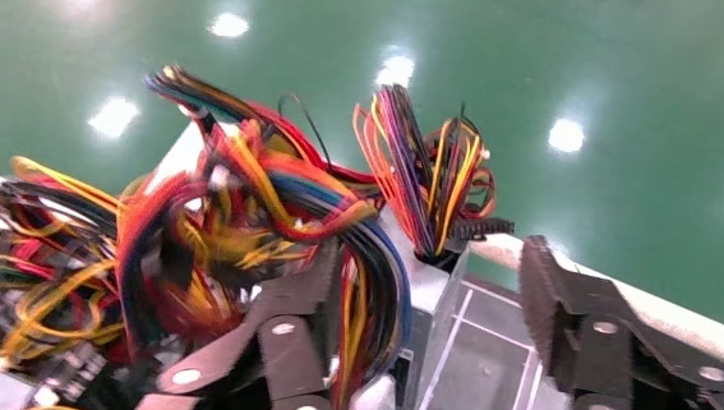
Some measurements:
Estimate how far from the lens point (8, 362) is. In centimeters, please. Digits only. 27.3
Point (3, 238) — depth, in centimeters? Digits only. 34.7
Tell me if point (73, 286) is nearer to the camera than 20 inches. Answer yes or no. Yes.
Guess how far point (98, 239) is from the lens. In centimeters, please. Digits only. 28.7
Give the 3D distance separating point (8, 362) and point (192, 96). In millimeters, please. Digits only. 157
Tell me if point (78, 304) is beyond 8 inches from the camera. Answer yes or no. Yes.
